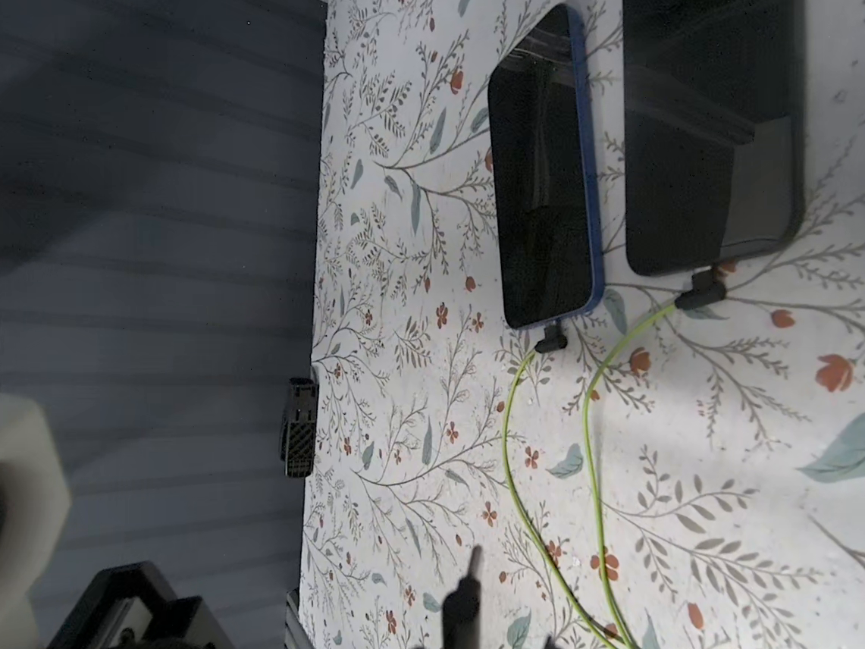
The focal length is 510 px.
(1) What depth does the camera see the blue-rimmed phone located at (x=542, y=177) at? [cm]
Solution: Approximately 27.0cm.
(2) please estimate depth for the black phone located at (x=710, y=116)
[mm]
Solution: That's 197mm.
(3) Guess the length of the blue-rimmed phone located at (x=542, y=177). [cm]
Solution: It comes to about 14.8cm.
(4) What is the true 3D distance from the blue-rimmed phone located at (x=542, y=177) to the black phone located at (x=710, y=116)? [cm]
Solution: That's roughly 9.3cm.
